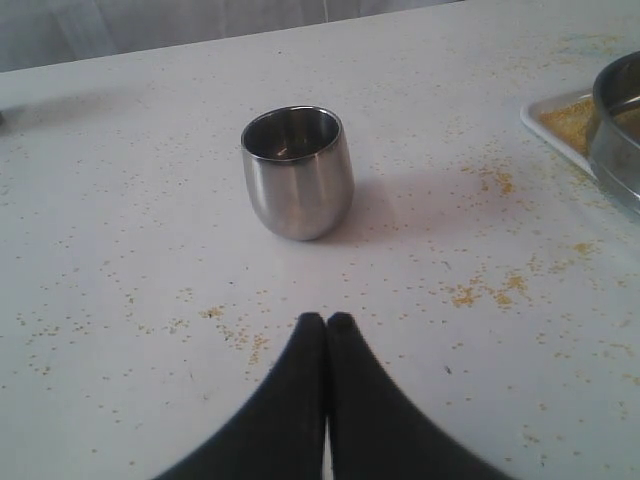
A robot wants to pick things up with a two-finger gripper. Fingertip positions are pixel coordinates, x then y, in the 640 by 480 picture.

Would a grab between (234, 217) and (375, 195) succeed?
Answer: No

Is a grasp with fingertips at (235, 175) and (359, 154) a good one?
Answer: Yes

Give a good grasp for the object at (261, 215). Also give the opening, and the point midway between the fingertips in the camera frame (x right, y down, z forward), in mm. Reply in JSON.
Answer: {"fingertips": [[233, 178], [361, 156]], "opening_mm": 90, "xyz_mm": [-14, -35, 340]}

